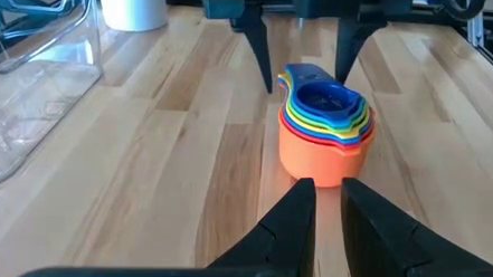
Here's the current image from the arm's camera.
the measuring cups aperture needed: 81 mm
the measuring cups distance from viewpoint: 285 mm
